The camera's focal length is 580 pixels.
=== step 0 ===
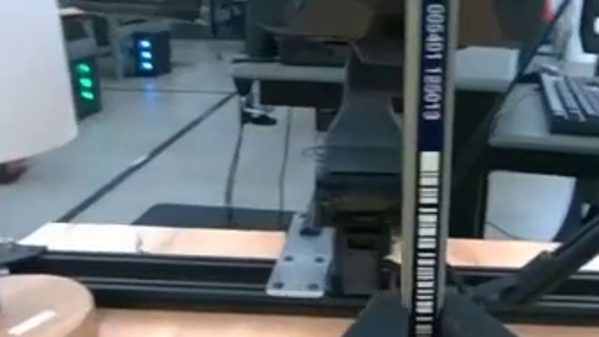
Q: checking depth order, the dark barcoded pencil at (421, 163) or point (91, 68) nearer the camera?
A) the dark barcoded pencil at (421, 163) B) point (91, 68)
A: A
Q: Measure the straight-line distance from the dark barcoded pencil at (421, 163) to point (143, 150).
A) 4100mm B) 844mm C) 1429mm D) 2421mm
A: A
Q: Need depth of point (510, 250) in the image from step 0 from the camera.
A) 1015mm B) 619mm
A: B
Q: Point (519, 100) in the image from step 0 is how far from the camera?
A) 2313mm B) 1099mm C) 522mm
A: B
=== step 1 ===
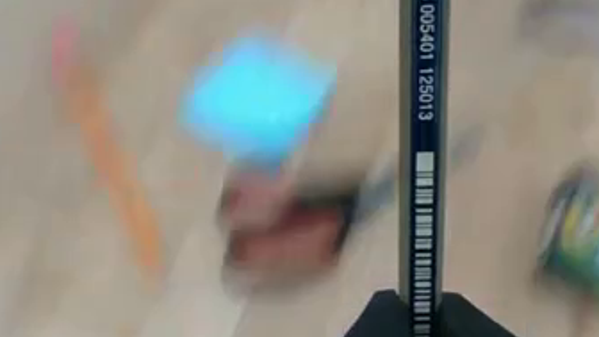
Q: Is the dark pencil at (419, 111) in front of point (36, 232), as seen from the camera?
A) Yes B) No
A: A
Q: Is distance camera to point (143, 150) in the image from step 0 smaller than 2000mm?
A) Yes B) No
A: B
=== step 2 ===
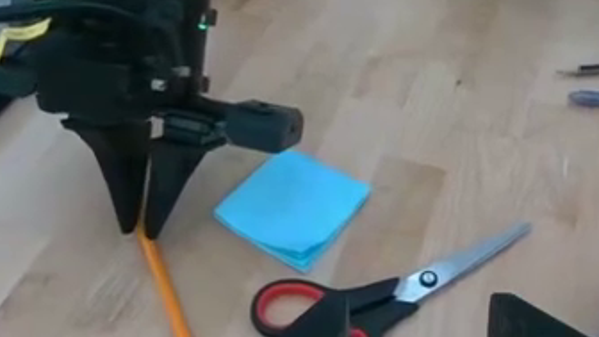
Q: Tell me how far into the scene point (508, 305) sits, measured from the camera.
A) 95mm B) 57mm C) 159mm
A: A
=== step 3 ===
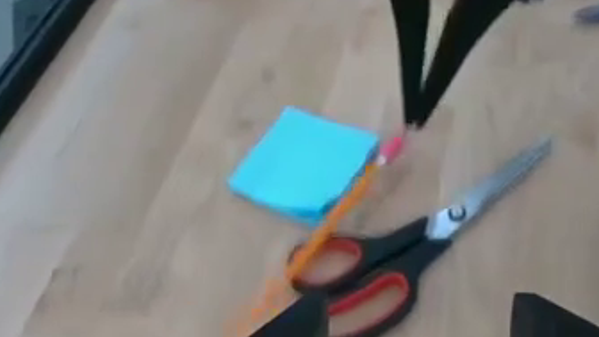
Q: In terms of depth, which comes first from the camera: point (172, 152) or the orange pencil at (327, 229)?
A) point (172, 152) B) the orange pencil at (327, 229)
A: B
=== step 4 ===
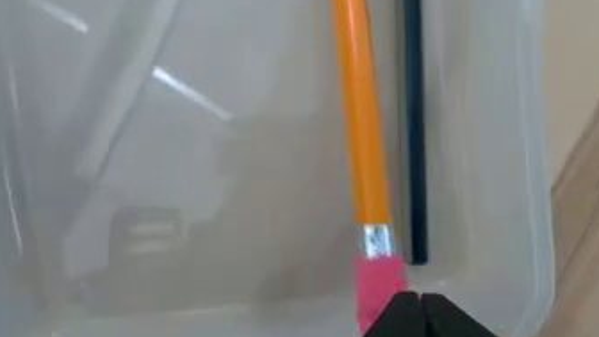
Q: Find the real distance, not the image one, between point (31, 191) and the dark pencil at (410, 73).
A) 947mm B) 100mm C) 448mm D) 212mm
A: B
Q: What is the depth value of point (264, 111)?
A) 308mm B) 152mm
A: B
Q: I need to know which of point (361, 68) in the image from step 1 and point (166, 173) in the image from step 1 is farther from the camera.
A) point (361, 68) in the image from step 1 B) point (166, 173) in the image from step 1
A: A
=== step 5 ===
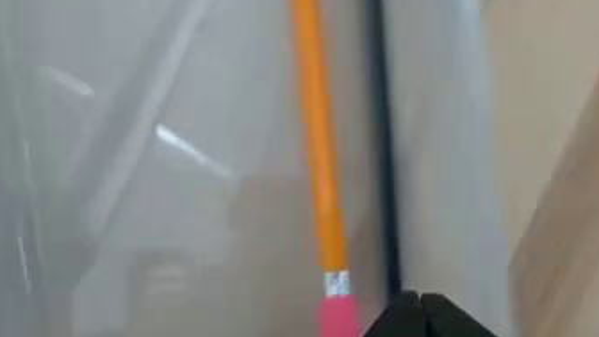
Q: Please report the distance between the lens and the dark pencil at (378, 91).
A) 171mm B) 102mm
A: A
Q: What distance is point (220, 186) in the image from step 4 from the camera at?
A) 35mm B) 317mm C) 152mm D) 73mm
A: C
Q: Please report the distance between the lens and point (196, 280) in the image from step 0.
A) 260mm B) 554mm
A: B
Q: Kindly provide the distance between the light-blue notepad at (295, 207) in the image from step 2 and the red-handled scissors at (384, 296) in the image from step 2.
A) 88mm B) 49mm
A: A
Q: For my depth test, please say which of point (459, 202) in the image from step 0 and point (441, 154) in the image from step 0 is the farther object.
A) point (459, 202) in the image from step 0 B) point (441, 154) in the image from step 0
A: A
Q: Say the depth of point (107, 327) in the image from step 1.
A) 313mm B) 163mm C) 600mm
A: A
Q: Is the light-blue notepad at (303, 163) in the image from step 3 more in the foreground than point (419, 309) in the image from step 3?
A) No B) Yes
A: A
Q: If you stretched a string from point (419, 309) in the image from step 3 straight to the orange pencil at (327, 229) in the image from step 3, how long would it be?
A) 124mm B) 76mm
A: B
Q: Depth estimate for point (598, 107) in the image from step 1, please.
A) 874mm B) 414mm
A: B
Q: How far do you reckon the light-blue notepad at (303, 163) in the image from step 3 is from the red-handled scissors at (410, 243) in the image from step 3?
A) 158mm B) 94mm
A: B
